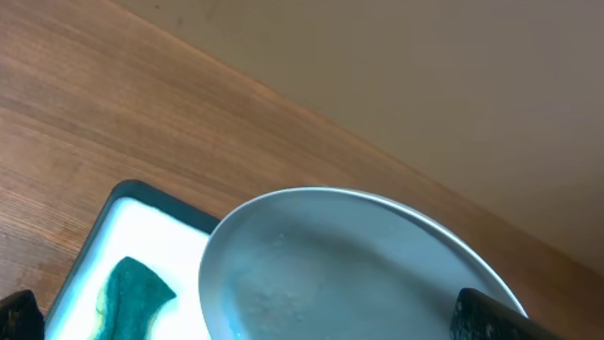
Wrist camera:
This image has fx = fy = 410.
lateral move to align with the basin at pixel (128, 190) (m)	left by 0.134
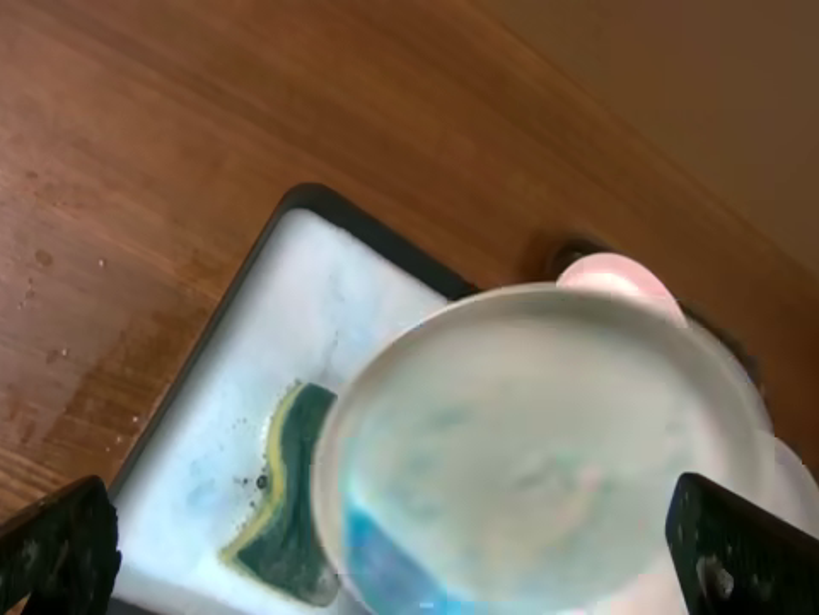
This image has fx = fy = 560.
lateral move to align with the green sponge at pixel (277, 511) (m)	left by 0.071
